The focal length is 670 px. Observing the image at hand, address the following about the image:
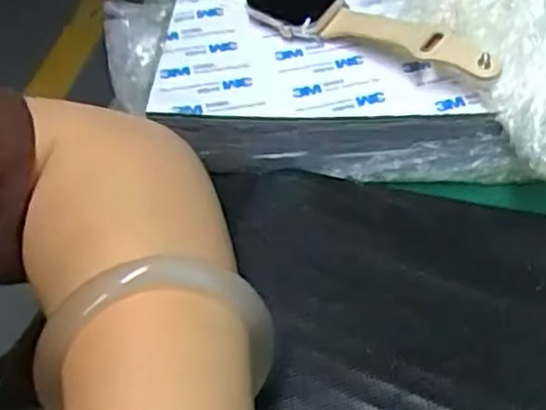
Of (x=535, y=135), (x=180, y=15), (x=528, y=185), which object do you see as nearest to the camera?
(x=535, y=135)

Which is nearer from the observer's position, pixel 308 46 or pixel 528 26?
pixel 528 26

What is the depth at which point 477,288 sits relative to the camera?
283mm

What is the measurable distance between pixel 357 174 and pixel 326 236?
0.031m

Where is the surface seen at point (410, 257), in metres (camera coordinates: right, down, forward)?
(0.061, 0.023, 0.293)

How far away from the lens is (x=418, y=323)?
0.291 metres

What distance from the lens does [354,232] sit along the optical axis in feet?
0.986

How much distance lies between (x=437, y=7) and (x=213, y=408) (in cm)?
20.9

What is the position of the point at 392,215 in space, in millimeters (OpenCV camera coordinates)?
(53, 4, 296)

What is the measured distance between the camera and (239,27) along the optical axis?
1.075 ft

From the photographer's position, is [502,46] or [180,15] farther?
[180,15]

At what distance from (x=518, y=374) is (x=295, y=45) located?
0.178m

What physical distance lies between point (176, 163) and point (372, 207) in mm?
90

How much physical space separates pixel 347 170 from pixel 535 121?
86 millimetres

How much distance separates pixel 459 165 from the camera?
0.288 meters

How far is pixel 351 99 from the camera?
290mm

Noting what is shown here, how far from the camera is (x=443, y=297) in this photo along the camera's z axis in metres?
0.288

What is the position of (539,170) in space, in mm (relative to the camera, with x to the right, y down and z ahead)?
(106, -14, 255)

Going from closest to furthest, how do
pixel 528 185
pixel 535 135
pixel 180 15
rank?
pixel 535 135 → pixel 528 185 → pixel 180 15

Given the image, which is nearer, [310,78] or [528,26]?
[528,26]

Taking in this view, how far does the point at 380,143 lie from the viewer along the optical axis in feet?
0.951

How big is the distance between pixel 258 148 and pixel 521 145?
11.2 centimetres

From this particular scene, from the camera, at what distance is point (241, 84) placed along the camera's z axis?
302mm
